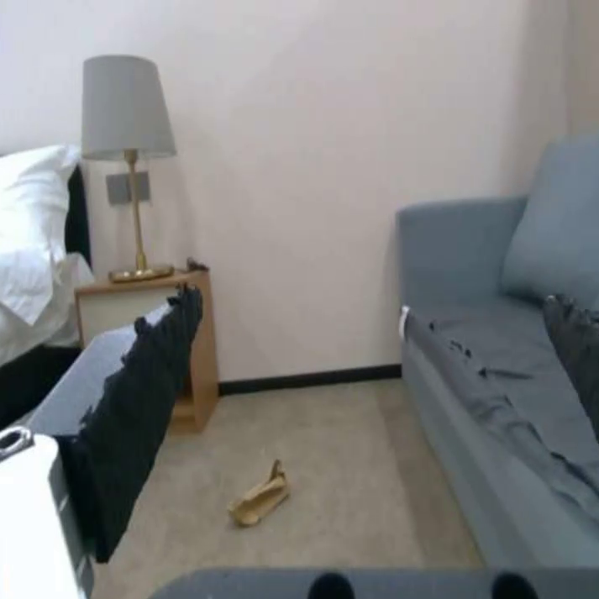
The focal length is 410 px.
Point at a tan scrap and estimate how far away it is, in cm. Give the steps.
Position in the image: (260, 498)
Endpoints: (253, 488), (274, 509)
Apparent size = √((274 - 253)² + (509 - 488)²) = 30 px
Physical size ≈ 7.5 cm
Distance from the camera = focal length × physical size / apparent size = 410 × 7.5 / 30 = 102.5 cm
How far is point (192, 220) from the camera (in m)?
1.764
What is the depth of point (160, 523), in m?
1.069
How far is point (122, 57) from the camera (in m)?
1.380
